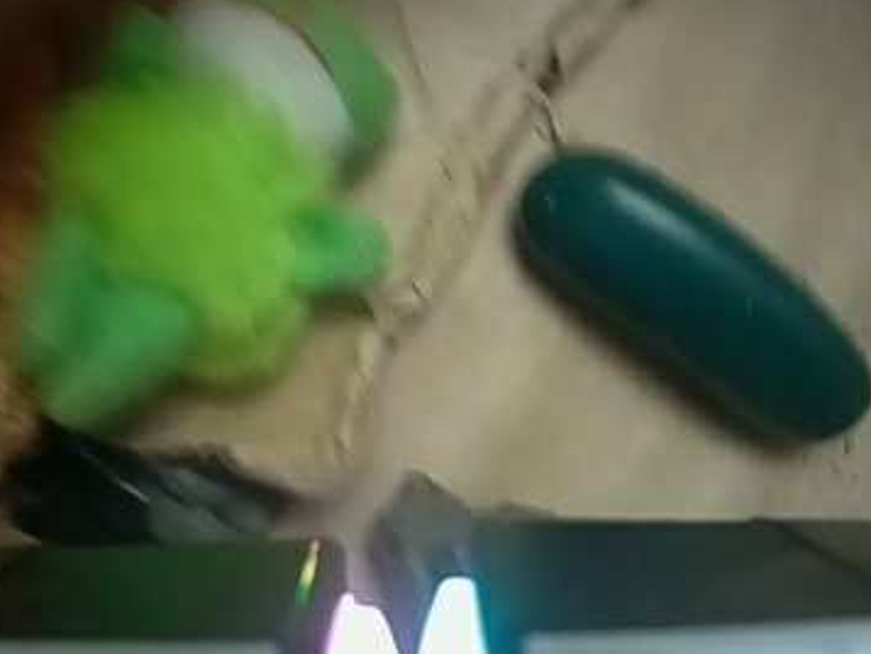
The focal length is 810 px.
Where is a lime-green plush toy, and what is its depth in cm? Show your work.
Position in the image: (198, 225)
Edge pixels: (49, 195), (345, 206)
Span in pixels = √((345 − 49)² + (206 − 195)²) = 296 px
Physical span ≈ 4.1 cm
Distance = focal length × physical span ÷ span in pixels = 810 × 4.1 ÷ 296 = 11.2 cm
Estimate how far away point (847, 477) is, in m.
0.149
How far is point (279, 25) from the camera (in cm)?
11.7
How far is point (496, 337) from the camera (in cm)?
14.7
